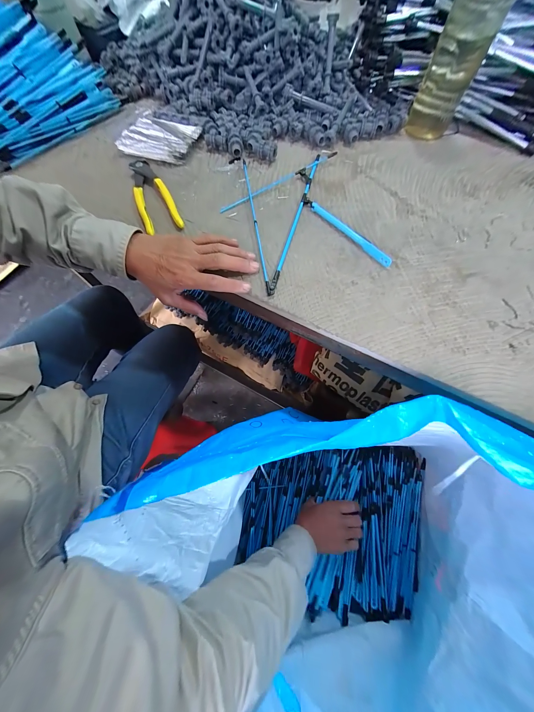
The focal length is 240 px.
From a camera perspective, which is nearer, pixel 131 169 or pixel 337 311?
pixel 337 311

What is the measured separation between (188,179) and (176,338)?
12.40 inches

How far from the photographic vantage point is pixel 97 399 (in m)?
0.419

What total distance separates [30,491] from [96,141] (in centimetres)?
54.1

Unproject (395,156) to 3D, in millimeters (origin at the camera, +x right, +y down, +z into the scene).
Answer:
(213, -329, 391)

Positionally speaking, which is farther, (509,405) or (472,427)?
(509,405)

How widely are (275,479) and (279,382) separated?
387mm

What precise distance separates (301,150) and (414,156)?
18.5cm

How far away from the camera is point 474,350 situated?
252mm

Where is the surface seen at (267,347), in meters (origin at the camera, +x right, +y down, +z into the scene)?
(0.001, -0.030, 0.804)

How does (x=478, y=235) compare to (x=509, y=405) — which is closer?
(x=509, y=405)

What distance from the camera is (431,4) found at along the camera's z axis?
36.3cm

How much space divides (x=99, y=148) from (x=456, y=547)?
82.2 cm

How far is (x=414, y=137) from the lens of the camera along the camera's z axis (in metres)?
0.404

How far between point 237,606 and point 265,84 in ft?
2.497

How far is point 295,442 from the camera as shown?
20.4cm

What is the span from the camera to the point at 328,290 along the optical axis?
0.947 ft

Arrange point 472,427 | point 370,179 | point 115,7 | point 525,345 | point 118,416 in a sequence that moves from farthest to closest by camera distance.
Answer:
1. point 115,7
2. point 118,416
3. point 370,179
4. point 525,345
5. point 472,427

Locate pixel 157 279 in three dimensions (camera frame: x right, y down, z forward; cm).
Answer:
(-13.6, -9.5, 29.3)

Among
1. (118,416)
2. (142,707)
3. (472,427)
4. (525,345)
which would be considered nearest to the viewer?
(142,707)

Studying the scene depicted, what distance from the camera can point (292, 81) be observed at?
0.397m

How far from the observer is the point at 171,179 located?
1.235 feet

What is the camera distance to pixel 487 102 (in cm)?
38.9
